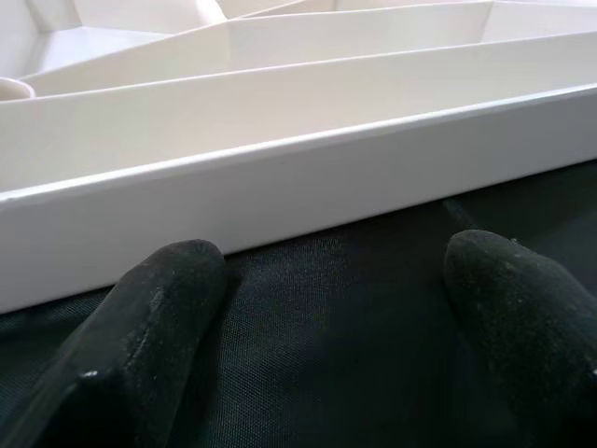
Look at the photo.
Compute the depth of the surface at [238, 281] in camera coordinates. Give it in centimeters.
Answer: Roughly 10.3 centimeters from the viewpoint.
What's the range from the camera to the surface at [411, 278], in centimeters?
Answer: The depth is 10.8 centimeters.
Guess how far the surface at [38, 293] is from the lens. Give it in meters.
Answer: Roughly 0.088 meters.
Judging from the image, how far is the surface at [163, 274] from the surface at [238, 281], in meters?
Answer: Estimated: 0.035 meters.
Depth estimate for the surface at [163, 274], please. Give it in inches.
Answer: Close to 2.8 inches.
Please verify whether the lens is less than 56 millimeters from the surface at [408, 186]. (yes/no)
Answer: No.
